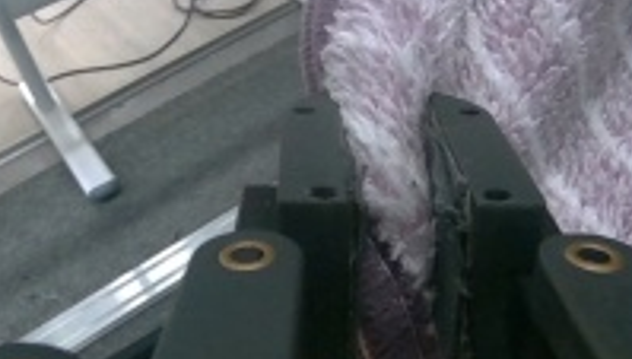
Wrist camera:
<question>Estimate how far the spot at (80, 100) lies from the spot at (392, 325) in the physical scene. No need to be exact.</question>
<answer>1732 mm</answer>
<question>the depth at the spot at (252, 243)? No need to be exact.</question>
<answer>77 mm</answer>
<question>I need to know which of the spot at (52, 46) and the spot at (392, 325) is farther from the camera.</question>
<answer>the spot at (52, 46)</answer>
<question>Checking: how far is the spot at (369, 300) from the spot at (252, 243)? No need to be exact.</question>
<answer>23 mm</answer>
